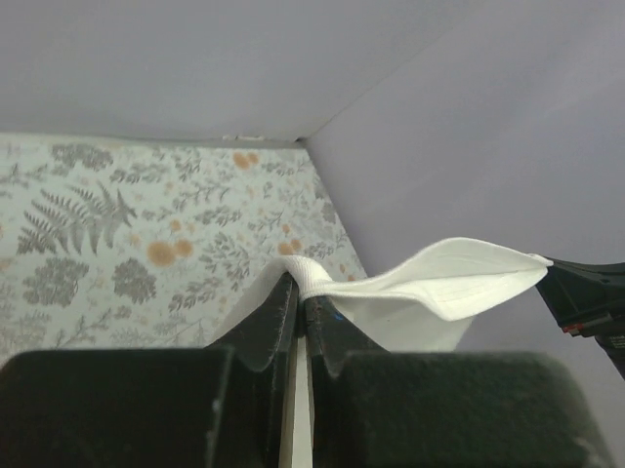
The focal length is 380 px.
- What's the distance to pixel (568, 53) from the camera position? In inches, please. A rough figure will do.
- 26 inches.
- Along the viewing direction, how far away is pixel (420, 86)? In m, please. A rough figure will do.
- 0.83 metres.
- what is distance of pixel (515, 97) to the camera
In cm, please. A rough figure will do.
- 73 centimetres.
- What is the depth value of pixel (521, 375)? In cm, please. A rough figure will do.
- 3 centimetres.
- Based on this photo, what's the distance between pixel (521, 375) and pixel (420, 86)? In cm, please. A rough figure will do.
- 89 centimetres.
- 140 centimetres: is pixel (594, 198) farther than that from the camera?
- No.
